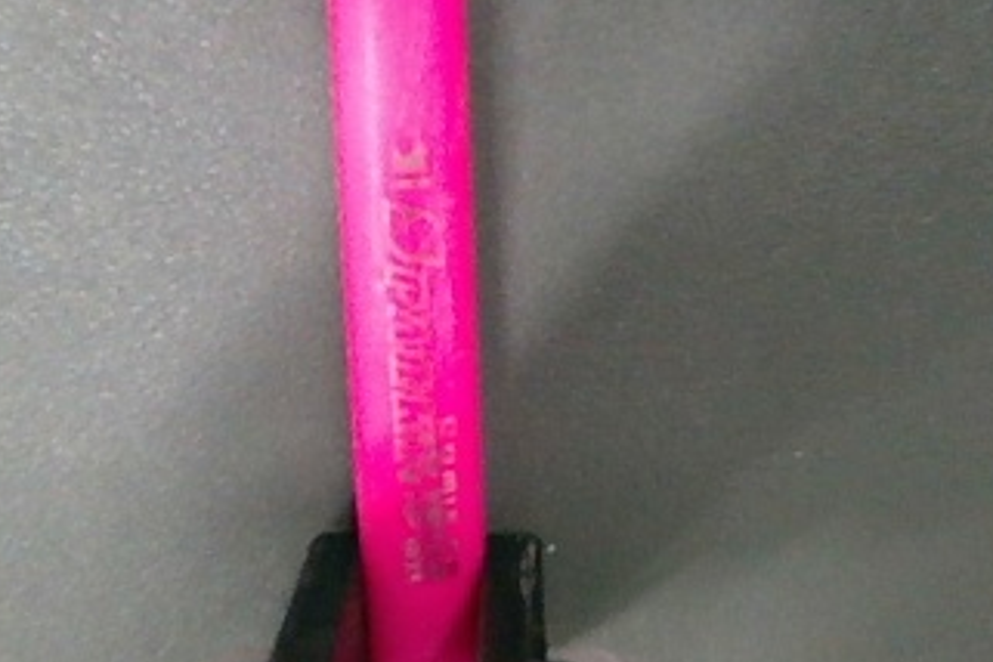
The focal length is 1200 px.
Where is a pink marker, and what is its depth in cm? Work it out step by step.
Location: (403, 221)
Edge pixels: (336, 185), (472, 178)
Size in pixels = sqrt((472 - 336)**2 + (185 - 178)**2) = 136 px
Real size ~ 1.6 cm
Distance from the camera = focal length * real size / size in pixels = 1200 * 1.6 / 136 = 14.1 cm
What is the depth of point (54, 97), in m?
0.15
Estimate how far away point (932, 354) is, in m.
0.16
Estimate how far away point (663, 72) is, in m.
0.15
